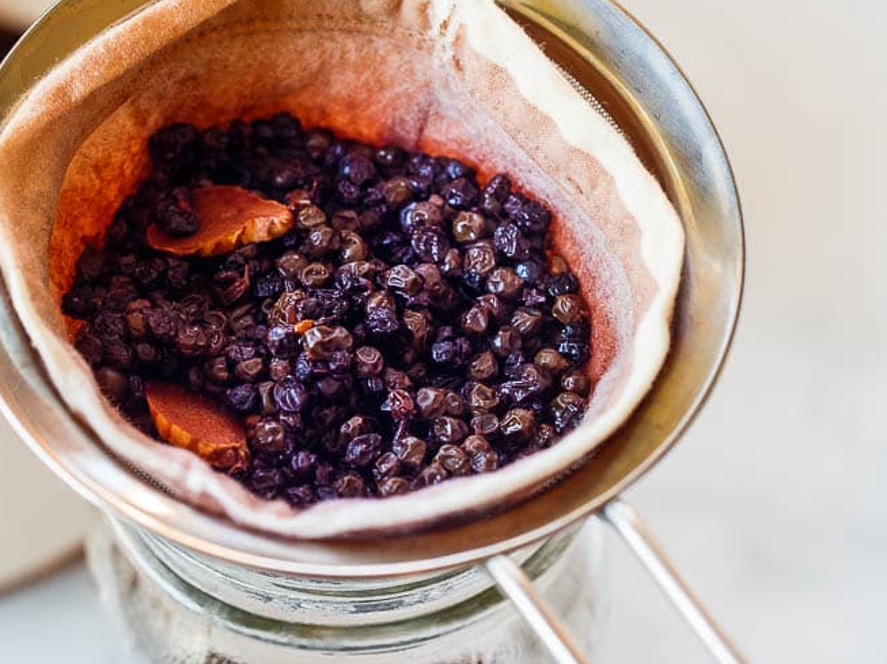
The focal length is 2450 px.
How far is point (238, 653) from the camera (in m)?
0.483
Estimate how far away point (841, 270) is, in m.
0.658
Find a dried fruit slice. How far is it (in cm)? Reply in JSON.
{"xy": [226, 222], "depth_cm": 45.0}
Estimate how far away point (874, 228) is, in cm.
66.7
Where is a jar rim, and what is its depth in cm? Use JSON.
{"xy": [323, 589], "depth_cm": 43.5}
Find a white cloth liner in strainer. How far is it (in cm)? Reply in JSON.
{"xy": [356, 88], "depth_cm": 46.8}
